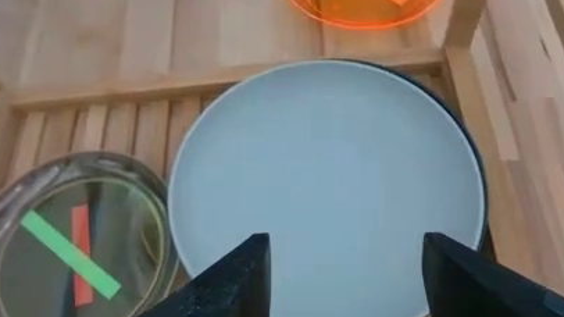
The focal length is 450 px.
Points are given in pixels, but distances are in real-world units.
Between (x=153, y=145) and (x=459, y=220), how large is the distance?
23.9 cm

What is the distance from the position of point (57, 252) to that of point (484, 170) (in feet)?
0.99

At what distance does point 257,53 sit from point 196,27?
69 millimetres

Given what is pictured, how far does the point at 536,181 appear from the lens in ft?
1.04

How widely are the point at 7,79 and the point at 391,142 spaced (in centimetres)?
34.7

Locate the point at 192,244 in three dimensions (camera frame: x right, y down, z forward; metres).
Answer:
(-0.054, 0.052, 0.275)

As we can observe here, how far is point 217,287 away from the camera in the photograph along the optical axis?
0.246 ft

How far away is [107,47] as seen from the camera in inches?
16.79

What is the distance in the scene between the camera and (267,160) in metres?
0.32

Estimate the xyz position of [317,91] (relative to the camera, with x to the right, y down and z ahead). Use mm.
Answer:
(27, -49, 333)

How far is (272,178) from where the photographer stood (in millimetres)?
321

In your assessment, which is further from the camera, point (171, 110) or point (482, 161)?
point (171, 110)

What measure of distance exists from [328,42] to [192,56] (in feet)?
0.40

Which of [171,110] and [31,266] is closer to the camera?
[31,266]

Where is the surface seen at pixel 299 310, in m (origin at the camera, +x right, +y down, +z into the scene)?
(0.011, 0.090, 0.262)

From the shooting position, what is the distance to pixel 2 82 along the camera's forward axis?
0.39m

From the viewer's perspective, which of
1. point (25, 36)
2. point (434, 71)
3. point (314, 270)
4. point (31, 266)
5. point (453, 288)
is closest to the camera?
point (453, 288)

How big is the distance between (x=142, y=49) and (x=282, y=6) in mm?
135

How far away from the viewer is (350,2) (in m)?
0.42

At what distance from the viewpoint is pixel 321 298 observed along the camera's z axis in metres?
0.27

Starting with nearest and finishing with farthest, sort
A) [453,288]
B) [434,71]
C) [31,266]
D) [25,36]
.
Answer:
[453,288], [31,266], [434,71], [25,36]

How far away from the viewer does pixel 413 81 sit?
31.5 centimetres

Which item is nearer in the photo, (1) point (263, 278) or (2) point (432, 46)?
(1) point (263, 278)
